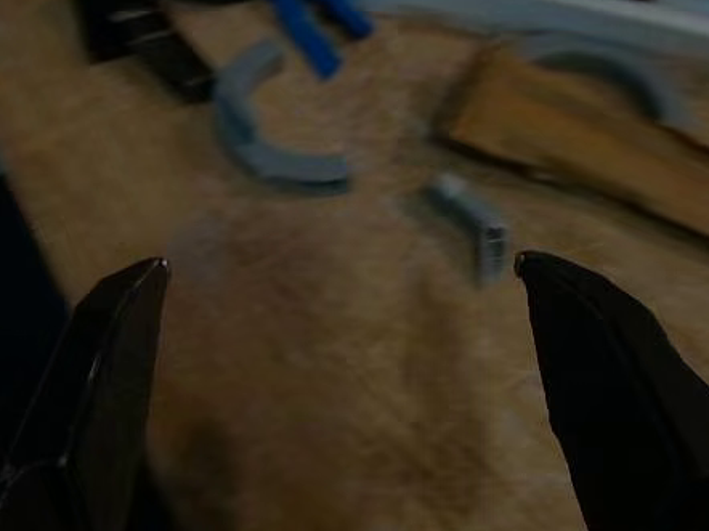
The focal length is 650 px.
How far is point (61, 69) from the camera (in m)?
0.236
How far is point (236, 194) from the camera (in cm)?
20.4
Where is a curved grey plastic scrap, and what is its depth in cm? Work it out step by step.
Location: (613, 63)
Endpoints: (537, 34), (685, 104)
Size in pixels = √((685 − 537)² + (104 − 34)²) = 164 px
True size ≈ 5.3 cm
Distance = focal length × true size ÷ size in pixels = 650 × 5.3 ÷ 164 = 21.0 cm
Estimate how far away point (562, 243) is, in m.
0.192
